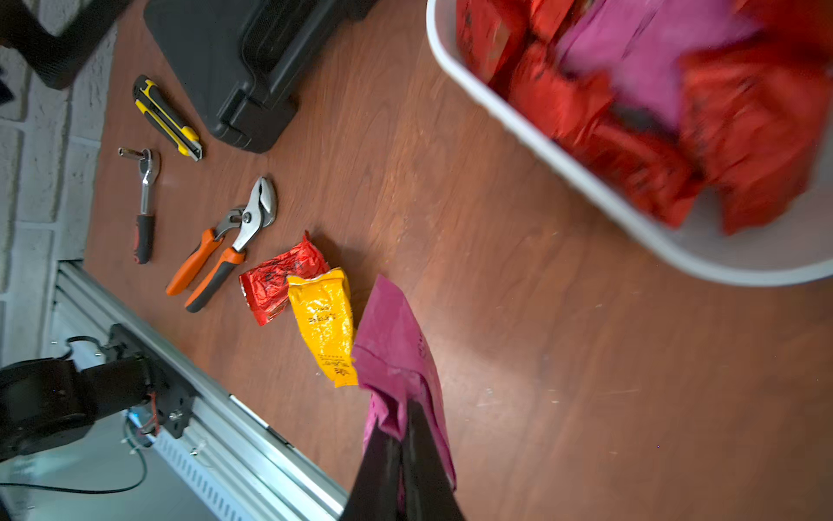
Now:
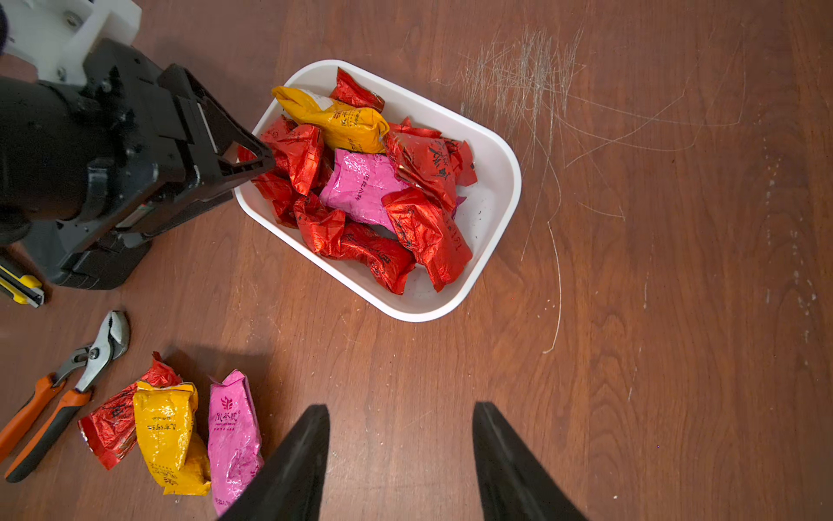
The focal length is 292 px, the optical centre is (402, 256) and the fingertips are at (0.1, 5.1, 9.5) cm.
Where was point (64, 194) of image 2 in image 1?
out of view
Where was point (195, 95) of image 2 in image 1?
out of view
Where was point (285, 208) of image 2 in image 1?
[507, 58]
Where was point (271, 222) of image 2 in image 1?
[474, 81]
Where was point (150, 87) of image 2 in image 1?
out of view
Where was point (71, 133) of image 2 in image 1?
out of view
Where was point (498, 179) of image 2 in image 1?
out of view
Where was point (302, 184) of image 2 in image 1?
[550, 16]
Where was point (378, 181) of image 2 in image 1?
[673, 25]
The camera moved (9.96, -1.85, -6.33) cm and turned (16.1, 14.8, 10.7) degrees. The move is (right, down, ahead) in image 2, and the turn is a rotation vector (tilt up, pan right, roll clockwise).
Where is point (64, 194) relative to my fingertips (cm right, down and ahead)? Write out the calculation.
In image 1: out of view, so can't triangulate
Estimated depth: about 12.6 cm
Right of the camera: about -14.7 cm
Down from the camera: about -2.5 cm
Offset = (right, down, depth) - fingertips = (-14.7, -2.5, 12.6) - (0.1, 5.1, 9.5) = (-14.8, -7.6, 3.1) cm
Would the fingertips close on that exact spot? no
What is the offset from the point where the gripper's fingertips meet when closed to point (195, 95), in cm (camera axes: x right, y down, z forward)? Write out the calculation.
In image 1: out of view, so can't triangulate
Estimated depth: about 17.2 cm
Right of the camera: about -12.3 cm
Down from the camera: about -8.9 cm
Offset = (right, down, depth) - fingertips = (-12.3, -8.9, 17.2) - (0.1, 5.1, 9.5) = (-12.4, -14.0, 7.7) cm
Would the fingertips close on that exact spot? no
